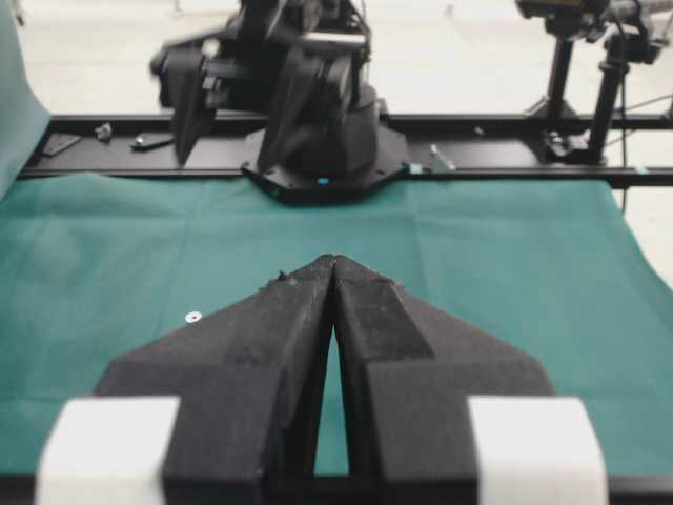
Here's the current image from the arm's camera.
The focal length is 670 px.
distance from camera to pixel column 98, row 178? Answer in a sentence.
That's 66.8 cm.
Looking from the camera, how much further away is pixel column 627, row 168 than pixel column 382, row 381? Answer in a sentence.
Depth difference is 67.9 cm.
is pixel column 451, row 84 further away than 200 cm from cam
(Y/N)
Y
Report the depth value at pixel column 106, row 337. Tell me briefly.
Around 50.3 cm.
